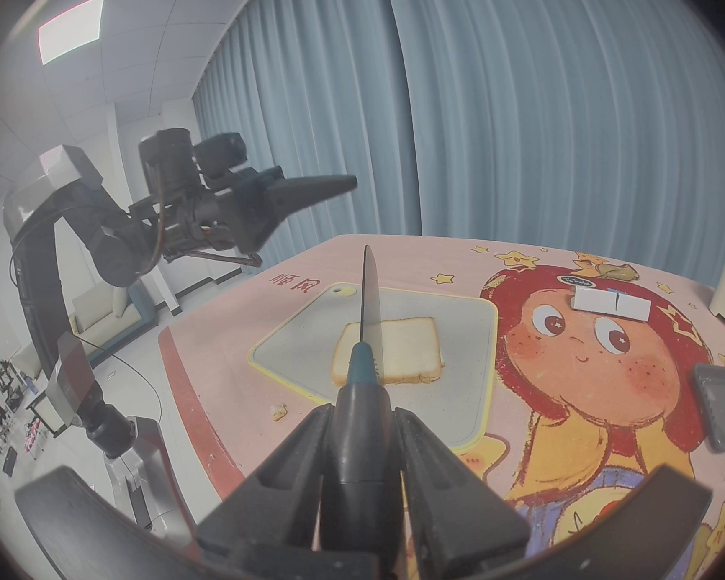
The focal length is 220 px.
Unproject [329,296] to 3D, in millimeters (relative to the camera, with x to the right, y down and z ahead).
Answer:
(-52, 11, 337)

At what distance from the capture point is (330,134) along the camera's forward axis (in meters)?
1.153

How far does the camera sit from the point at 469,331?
21.2cm

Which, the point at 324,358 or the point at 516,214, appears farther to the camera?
the point at 516,214

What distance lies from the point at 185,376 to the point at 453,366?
1.035 feet

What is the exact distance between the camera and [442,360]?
0.185m

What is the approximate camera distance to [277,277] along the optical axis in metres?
0.468

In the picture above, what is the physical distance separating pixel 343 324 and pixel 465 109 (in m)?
0.949

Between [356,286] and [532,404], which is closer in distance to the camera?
[532,404]

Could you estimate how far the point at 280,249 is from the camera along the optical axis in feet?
6.781

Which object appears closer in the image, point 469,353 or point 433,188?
point 469,353

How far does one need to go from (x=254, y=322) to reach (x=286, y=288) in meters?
0.105

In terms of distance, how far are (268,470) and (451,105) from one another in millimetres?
1105

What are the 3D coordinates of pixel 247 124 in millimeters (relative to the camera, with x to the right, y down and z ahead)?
(-1021, -1480, 1524)

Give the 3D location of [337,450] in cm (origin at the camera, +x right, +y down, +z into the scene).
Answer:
(-0.8, 5.2, 6.0)

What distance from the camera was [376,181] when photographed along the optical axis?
1.074 metres

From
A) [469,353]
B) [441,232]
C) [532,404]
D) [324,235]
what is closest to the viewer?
[532,404]

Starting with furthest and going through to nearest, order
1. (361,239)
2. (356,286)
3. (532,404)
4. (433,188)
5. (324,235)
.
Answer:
(324,235) → (433,188) → (361,239) → (356,286) → (532,404)

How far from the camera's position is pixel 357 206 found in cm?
125.9

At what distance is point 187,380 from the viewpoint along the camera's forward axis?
0.699 feet

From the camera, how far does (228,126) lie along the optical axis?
1722mm

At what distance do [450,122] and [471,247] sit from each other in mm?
699

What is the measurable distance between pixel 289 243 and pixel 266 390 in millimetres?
1883
